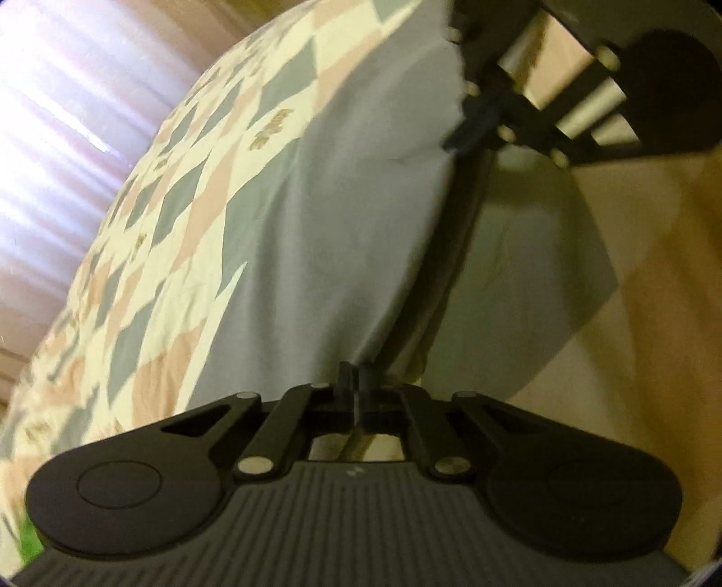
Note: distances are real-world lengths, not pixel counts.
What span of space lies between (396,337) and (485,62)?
0.456ft

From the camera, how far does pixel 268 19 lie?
68.21 inches

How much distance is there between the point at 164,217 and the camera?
510 mm

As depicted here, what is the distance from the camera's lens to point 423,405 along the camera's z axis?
0.09 meters

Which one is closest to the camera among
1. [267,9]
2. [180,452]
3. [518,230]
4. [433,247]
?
[180,452]

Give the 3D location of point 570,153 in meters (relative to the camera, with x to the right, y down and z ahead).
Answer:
(0.088, -0.055, 0.110)

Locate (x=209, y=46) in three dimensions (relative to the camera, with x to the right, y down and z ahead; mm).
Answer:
(-888, -1463, 1515)

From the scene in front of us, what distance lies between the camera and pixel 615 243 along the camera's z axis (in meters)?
0.12

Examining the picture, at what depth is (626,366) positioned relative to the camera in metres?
0.10

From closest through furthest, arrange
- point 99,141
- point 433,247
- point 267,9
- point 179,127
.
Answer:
point 433,247, point 179,127, point 99,141, point 267,9

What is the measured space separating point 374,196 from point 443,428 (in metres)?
0.16

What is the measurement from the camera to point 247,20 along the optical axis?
1.56 m

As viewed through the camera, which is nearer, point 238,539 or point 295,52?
point 238,539

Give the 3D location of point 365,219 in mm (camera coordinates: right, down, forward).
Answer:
(6, -43, 208)

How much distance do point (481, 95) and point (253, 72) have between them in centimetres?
68.4

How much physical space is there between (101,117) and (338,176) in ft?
5.88

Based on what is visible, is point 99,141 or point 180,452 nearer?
point 180,452

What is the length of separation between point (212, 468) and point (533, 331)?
0.13m

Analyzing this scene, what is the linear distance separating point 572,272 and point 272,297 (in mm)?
183

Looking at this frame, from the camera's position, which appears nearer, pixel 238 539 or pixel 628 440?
pixel 238 539

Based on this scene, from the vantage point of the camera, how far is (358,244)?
0.664 feet

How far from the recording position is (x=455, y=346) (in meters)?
0.15

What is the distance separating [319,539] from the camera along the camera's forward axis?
0.138 ft
